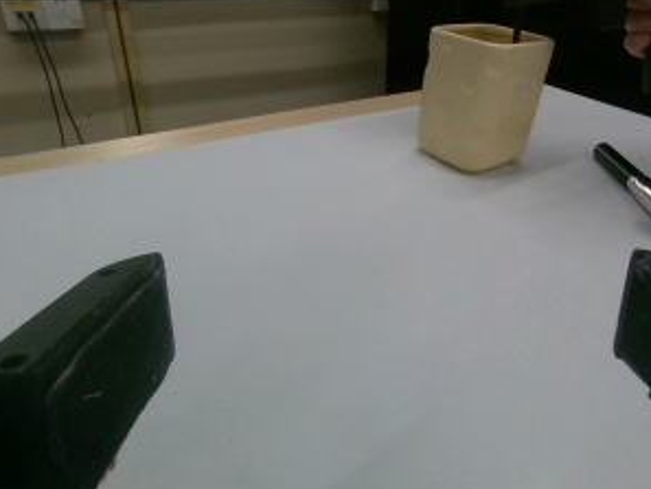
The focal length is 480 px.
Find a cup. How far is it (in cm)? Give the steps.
Position in the image: (483, 95)
Edges: (424, 87), (536, 109)
Apparent size = sqrt((536 - 424)^2 + (109 - 87)^2) = 114 px
Physical size: about 9.6 cm
Distance = focal length * physical size / apparent size = 480 * 9.6 / 114 = 40.4 cm
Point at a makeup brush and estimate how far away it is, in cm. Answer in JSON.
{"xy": [649, 196], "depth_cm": 37.3}
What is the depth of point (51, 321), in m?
0.066
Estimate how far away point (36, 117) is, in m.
1.271
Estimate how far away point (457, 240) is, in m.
0.326
